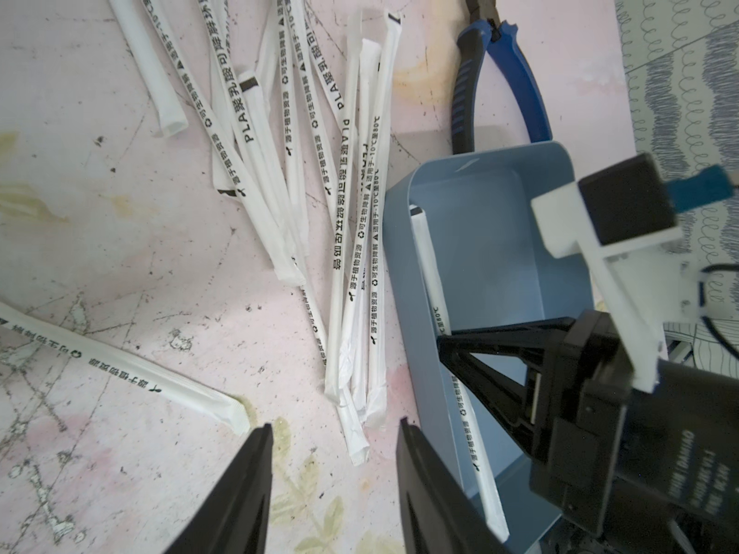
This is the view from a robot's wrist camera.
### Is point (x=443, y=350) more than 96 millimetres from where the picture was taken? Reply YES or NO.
YES

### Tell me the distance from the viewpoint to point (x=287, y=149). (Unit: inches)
around 7.4 inches

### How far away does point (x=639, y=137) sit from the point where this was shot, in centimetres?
around 49.2 centimetres

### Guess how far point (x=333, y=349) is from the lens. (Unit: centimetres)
around 19.7 centimetres

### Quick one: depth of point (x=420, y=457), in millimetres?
around 81 millimetres

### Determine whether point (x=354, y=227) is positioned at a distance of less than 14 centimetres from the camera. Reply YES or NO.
NO

